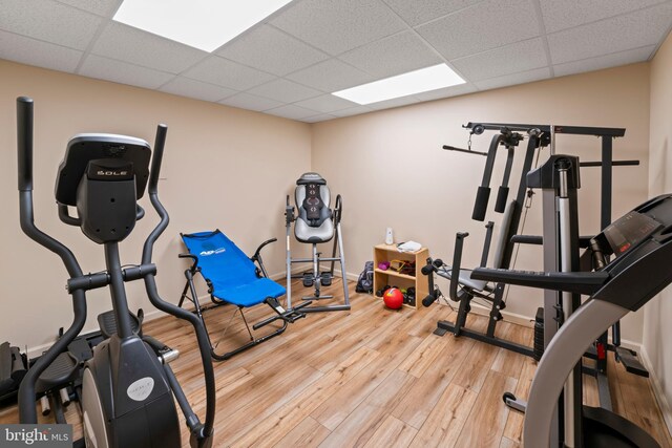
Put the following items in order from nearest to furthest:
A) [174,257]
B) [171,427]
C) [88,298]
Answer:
[171,427] → [88,298] → [174,257]

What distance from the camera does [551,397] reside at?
1.10m

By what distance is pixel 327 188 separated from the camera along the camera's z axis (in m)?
3.99

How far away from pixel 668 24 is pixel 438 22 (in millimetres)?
1325

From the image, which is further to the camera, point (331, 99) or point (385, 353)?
point (331, 99)

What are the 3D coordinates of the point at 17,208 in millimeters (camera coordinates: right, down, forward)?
(-2516, -124, 2385)

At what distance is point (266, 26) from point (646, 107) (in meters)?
2.84

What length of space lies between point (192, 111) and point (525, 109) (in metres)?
3.38

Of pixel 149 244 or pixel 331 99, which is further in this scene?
pixel 331 99

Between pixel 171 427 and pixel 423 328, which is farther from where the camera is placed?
pixel 423 328

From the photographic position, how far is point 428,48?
6.96 feet

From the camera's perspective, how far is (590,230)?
2.57 m

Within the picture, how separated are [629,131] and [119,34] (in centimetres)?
371

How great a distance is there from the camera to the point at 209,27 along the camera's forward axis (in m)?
1.87

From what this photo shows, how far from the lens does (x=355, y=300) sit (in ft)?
12.0

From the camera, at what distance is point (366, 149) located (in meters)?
4.06

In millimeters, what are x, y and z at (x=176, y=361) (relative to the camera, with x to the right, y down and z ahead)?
(-1271, 1099, 2414)

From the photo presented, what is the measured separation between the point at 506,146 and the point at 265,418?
2.65m

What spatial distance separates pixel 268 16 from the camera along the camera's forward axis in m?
1.73

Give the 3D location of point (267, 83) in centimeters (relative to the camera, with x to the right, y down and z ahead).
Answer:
(-64, -131, 281)

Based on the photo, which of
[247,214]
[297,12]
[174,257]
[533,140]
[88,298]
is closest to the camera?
[297,12]

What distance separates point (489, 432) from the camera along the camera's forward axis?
5.51 ft

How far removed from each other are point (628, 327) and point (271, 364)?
2.89 meters
